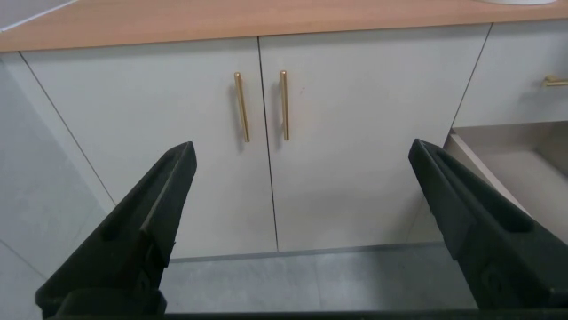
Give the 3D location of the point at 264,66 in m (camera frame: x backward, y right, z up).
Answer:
(-0.534, -0.030, 0.183)

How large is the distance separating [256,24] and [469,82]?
436mm

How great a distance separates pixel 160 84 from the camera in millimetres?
546

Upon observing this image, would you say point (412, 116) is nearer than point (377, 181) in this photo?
Yes

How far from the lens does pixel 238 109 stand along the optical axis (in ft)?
1.937

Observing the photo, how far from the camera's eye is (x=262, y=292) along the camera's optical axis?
0.944 metres

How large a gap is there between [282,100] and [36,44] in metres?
0.426

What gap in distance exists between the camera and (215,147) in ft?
2.124

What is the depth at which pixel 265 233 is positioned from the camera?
86.7 cm

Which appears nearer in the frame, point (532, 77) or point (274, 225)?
point (532, 77)

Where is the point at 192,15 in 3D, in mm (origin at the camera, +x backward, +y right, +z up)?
(-554, -171, 289)

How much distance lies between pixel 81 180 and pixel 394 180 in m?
0.764

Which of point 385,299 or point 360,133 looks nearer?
point 360,133

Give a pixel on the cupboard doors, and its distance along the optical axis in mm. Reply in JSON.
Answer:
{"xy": [356, 133], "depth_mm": 644}

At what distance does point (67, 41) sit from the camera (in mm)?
482

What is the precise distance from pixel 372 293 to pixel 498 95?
66.4cm

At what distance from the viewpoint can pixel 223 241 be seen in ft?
2.879

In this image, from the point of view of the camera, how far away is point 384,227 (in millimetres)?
877
